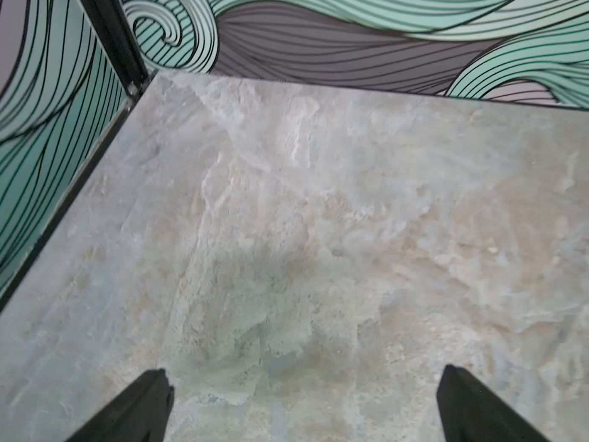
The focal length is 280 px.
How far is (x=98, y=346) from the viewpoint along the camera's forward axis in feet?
0.69

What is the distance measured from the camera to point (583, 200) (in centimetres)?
27.9

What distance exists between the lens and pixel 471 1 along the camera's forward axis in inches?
12.60

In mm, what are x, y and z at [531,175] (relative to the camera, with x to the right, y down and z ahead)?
(255, -46, 296)

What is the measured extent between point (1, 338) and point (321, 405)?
235mm

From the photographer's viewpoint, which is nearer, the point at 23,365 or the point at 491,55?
the point at 23,365

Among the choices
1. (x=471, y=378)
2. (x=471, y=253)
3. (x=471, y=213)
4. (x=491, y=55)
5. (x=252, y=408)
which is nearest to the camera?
(x=471, y=378)

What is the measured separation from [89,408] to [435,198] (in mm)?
320

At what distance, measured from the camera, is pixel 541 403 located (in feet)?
0.62

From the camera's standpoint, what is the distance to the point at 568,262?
24.3cm

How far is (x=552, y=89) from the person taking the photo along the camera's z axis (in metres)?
0.38

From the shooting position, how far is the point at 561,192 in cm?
28.5

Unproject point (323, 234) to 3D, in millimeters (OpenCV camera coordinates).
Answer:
(26, 12, 257)

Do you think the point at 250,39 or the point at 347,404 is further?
the point at 250,39

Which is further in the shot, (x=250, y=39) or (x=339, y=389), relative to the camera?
(x=250, y=39)

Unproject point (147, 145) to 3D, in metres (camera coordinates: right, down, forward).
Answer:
(-0.160, -0.078, 0.316)

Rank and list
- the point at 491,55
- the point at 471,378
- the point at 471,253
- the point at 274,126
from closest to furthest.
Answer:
the point at 471,378 → the point at 471,253 → the point at 274,126 → the point at 491,55

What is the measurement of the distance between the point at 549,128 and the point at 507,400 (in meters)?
0.31

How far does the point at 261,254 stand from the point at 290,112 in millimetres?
181

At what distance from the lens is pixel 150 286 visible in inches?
9.15

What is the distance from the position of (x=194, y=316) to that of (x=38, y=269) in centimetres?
13.9

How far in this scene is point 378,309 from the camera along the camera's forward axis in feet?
0.73

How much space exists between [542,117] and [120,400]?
477 millimetres
